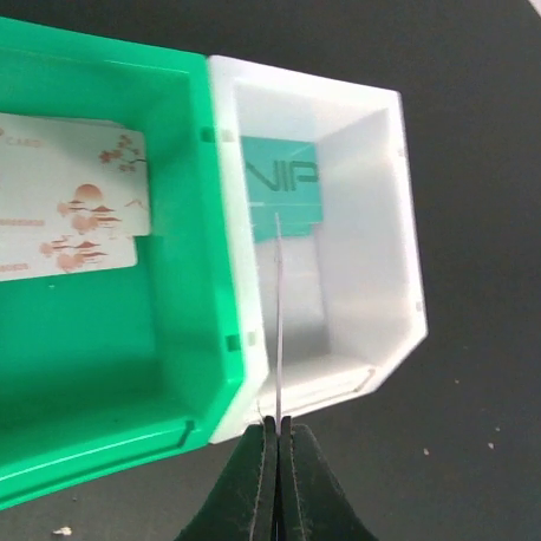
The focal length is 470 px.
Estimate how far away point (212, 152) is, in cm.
19.5
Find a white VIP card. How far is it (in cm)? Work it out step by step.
Pixel: (31, 176)
Endpoints: (45, 234), (47, 118)
Size in pixels = √((47 - 45)² + (234 - 118)²) = 116 px
True size ≈ 5.3 cm
Distance from the camera = focal length × true size / size in pixels = 470 × 5.3 / 116 = 21.5 cm
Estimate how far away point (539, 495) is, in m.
0.468
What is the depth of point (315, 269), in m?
0.320
